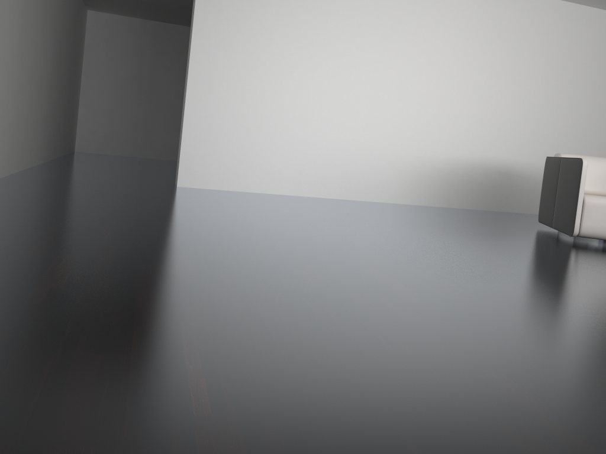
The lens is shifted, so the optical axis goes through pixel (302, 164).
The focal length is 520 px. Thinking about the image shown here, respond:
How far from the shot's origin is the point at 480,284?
2353mm

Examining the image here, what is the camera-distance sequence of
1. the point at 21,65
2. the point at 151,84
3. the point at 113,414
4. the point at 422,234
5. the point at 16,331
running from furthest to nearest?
the point at 151,84 → the point at 21,65 → the point at 422,234 → the point at 16,331 → the point at 113,414

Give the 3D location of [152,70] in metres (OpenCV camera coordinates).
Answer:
(-2.48, -1.55, 8.61)

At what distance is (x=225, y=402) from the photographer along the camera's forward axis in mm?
1075

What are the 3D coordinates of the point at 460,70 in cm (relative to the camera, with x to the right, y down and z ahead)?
(172, -104, 571)

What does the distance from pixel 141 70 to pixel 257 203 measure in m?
5.11

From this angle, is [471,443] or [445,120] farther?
[445,120]

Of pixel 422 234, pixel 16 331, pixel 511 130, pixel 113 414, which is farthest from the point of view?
pixel 511 130

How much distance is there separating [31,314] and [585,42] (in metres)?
6.51

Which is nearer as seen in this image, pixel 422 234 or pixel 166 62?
pixel 422 234

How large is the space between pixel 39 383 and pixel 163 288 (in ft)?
2.38

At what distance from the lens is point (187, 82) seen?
490 cm

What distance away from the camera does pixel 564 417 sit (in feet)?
3.84

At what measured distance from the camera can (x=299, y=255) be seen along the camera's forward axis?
2.55 metres

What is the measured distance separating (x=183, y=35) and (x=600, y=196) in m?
6.81

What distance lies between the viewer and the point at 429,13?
5555 millimetres

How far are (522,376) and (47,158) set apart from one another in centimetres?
596

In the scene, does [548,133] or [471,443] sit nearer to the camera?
[471,443]

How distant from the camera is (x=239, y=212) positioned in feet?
12.2

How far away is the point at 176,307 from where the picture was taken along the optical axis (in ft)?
5.29

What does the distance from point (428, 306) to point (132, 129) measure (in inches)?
296

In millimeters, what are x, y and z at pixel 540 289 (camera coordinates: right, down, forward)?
(1075, 569, 2363)

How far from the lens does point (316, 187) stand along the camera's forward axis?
210 inches
